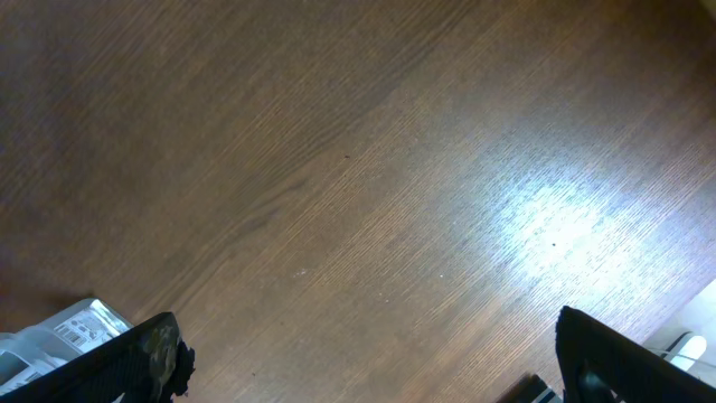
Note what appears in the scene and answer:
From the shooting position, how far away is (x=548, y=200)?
35.6 cm

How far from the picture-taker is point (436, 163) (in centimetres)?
34.3

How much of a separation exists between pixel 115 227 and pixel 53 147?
8.7cm

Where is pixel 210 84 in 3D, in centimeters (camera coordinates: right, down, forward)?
(-12.7, -10.2, 31.9)

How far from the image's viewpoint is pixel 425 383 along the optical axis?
37.9cm

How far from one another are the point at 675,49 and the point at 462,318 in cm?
32.6

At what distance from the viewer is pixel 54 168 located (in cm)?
32.2

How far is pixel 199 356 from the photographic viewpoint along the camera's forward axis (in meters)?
0.359

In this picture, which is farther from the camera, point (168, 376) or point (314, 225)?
point (314, 225)

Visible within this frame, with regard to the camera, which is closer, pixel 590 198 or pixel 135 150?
pixel 135 150

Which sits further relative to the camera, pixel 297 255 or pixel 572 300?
pixel 572 300

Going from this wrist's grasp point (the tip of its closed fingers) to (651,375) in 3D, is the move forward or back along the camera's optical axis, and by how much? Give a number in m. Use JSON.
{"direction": "back", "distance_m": 0.032}

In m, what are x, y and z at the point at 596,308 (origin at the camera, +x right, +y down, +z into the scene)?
(0.254, 0.114, 0.378)

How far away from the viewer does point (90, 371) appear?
0.211 ft

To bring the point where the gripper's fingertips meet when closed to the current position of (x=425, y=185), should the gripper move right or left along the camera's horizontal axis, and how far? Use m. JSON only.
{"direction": "right", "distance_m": 0.068}

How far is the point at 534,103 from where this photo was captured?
1.114 ft

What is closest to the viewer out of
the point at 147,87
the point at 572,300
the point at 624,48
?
the point at 147,87

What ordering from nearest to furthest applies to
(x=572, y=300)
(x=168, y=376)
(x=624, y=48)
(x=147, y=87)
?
(x=168, y=376)
(x=147, y=87)
(x=624, y=48)
(x=572, y=300)

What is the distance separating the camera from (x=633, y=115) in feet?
1.138

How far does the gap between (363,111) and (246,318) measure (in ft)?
0.750

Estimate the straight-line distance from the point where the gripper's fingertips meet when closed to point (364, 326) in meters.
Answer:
0.285

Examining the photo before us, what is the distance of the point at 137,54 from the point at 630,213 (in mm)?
489

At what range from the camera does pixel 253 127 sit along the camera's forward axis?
327mm

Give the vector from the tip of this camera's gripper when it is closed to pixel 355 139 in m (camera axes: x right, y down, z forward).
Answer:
(0.001, -0.091, 0.240)

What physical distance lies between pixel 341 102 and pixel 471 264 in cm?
20.2

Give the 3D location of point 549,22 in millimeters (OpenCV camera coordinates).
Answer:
(178, -162, 329)

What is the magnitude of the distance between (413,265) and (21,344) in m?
0.313
